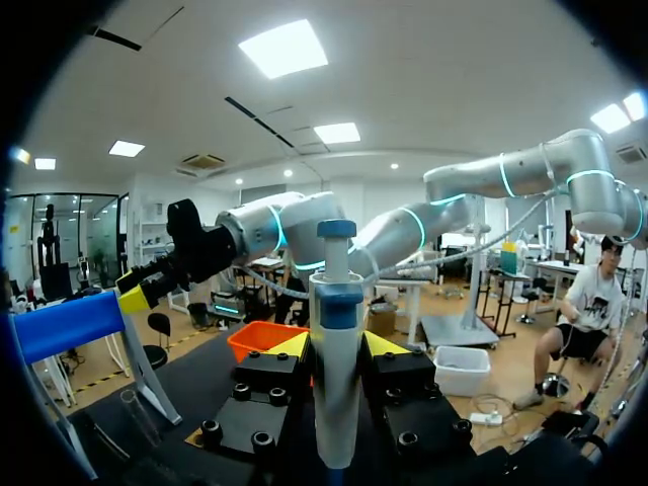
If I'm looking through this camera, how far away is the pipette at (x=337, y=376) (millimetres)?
93 millimetres

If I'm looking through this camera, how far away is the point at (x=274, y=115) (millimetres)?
2235 millimetres

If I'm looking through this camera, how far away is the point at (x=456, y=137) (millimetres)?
2584 millimetres

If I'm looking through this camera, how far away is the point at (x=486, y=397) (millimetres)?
982 millimetres

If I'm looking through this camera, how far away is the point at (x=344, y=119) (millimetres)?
2468 millimetres

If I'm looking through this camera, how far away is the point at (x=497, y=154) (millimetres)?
2781 millimetres

